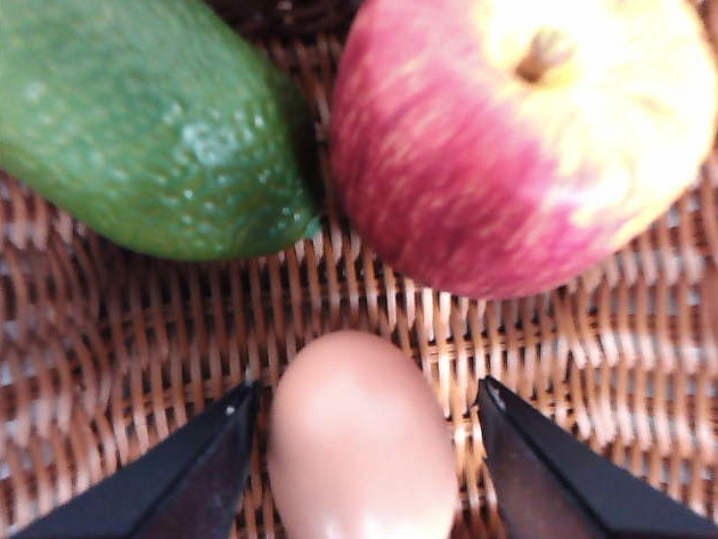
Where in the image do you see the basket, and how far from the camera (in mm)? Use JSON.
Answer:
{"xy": [633, 383], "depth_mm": 136}

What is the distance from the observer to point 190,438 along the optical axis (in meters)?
0.095

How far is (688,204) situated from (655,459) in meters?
0.066

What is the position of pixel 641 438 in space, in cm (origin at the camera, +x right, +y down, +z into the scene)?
(7.4, 4.4, 13.5)

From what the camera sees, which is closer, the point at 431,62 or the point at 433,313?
the point at 431,62

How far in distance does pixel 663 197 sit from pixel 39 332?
13.3 centimetres

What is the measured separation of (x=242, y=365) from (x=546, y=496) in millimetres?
88

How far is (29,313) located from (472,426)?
0.385ft

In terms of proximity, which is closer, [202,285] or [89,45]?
[89,45]

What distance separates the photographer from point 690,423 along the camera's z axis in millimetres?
124

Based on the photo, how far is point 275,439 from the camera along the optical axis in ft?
0.380

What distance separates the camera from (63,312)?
0.129 metres

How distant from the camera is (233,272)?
0.465 feet

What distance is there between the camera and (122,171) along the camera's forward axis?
92mm

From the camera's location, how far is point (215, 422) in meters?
0.101

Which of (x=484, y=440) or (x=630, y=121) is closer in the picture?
(x=630, y=121)

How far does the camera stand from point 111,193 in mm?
94

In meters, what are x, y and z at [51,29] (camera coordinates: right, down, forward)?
(-0.049, -0.038, 0.084)
